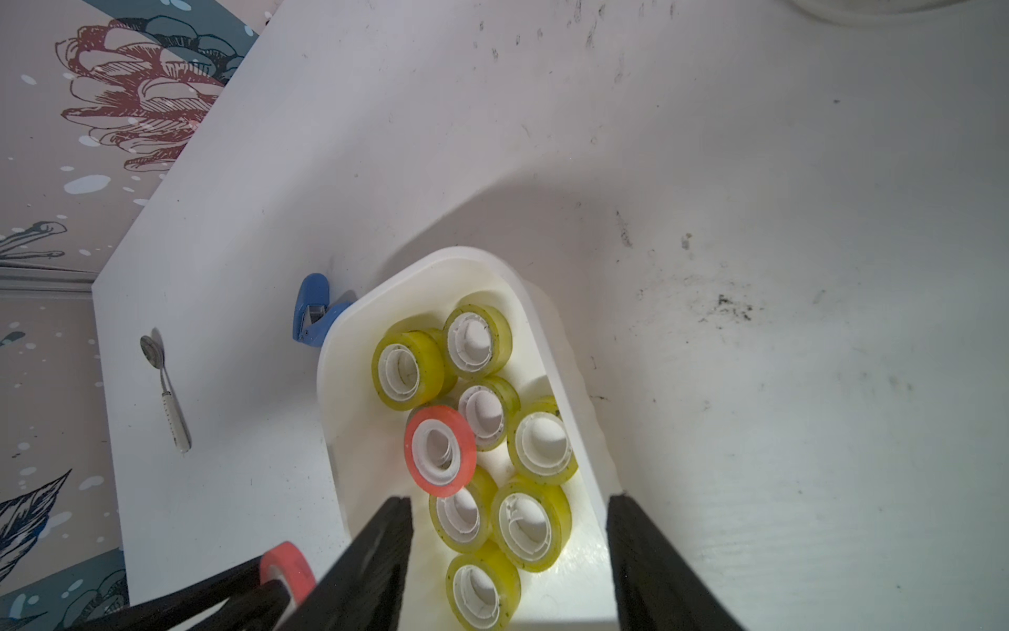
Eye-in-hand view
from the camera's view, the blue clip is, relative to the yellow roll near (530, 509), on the left.
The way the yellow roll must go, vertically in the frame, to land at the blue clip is up.
